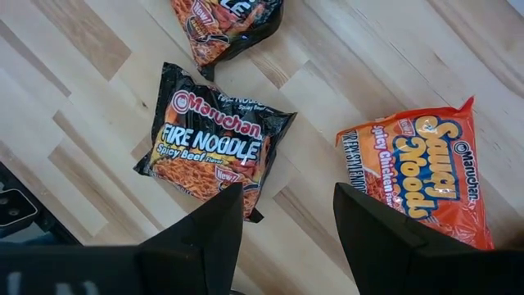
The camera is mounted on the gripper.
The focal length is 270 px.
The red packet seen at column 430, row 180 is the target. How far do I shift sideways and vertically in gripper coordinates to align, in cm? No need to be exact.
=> 13 cm to the right; 5 cm down
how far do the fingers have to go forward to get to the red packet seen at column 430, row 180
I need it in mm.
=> About 103 mm
